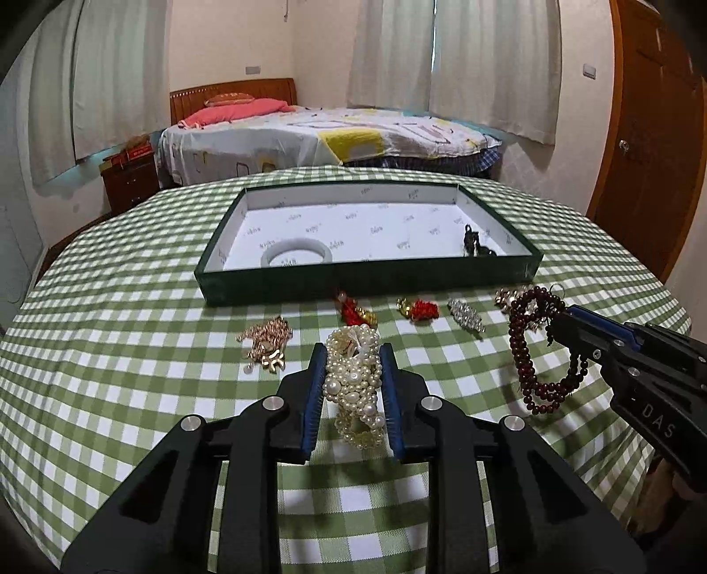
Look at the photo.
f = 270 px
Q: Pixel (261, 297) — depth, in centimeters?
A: 21.2
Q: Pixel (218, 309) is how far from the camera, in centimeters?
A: 20.8
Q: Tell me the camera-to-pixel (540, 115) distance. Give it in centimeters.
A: 107.2
